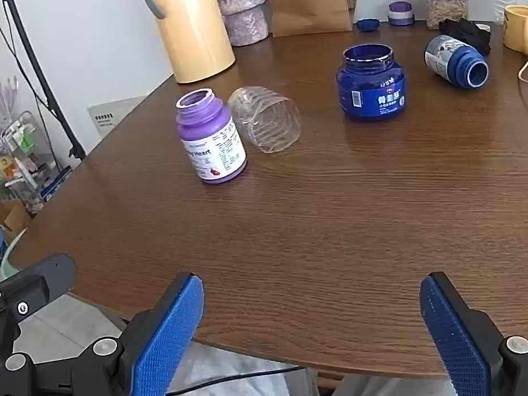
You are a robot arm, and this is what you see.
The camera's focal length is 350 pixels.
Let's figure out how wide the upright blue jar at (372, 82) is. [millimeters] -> Side to side, the width of the upright blue jar at (372, 82) is about 86 millimeters.
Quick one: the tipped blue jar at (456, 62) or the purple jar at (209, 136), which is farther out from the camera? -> Of the purple jar at (209, 136) and the tipped blue jar at (456, 62), the more distant from the viewpoint is the tipped blue jar.
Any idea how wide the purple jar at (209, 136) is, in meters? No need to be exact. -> The purple jar at (209, 136) has a width of 0.06 meters.
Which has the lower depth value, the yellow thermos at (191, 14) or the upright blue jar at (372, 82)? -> Of the two, the yellow thermos at (191, 14) and the upright blue jar at (372, 82), the one nearest the camera is the upright blue jar.
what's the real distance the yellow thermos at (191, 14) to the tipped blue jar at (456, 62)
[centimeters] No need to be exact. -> The real-world distance between the yellow thermos at (191, 14) and the tipped blue jar at (456, 62) is approximately 49 centimeters.
